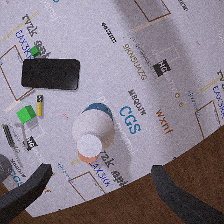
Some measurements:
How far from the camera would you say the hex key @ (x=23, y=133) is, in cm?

35.4

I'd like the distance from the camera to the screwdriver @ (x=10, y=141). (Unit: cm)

35.0

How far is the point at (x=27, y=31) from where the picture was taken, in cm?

31.6

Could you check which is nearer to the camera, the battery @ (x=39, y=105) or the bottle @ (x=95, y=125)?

bottle

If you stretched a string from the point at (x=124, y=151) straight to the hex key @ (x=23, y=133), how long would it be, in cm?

26.6

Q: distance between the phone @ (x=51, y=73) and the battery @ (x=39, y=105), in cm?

8.1

